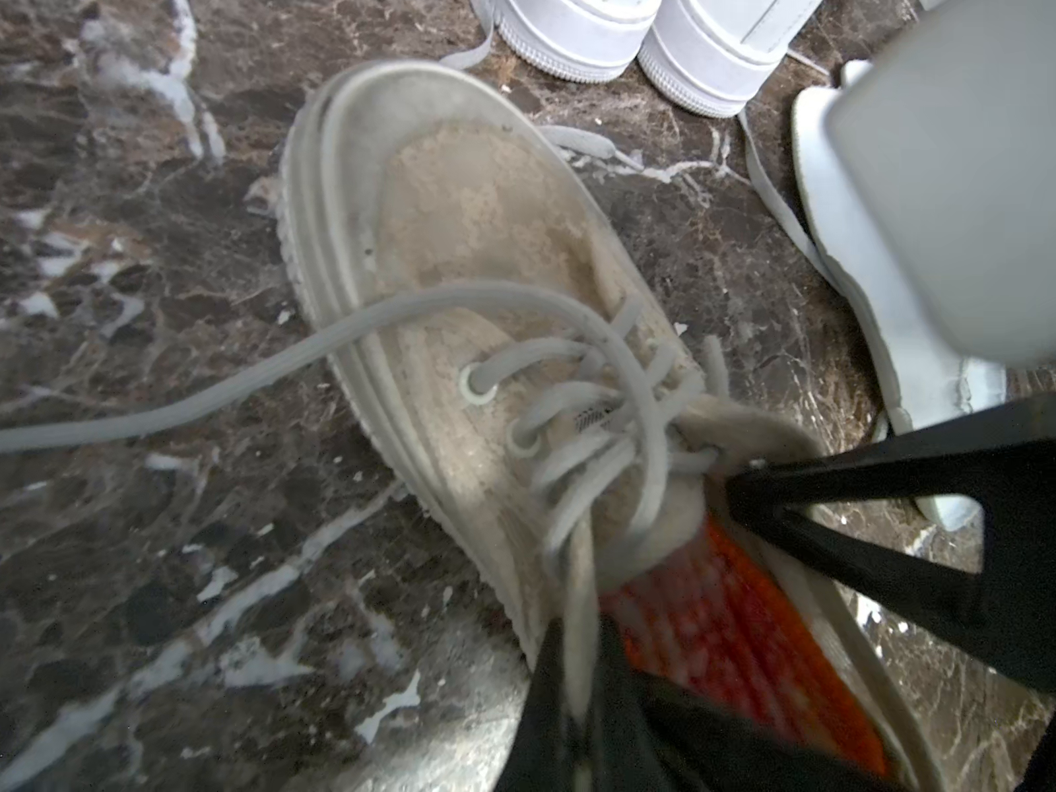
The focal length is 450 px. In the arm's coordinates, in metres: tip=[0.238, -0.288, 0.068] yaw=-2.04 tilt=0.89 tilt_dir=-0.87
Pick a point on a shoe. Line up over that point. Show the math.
Shoe: at (716, 45)
Spot straight below the gripper: (497, 607)
Offset right in the picture ≈ 0.080 m
Offset up in the picture ≈ 0.223 m
Picture right, in the arm's axes = (cos(yaw), sin(yaw)) = (cos(-2.04), sin(-2.04)) = (-0.452, -0.892)
Picture up, in the arm's axes = (-sin(yaw), cos(yaw)) = (0.892, -0.452)
Move = offset right * picture right + offset up * picture up = 0.080 * (-0.452, -0.892) + 0.223 * (0.892, -0.452) = (0.163, -0.172) m
Goal = tip + move = (0.238, -0.288) + (0.163, -0.172) = (0.401, -0.460) m
Distance to move = sqrt(0.163^2 + (-0.172)^2) = 0.237 m
Lined up to begin with (within 0.02 m)? 0.237 >= 0.02, so no
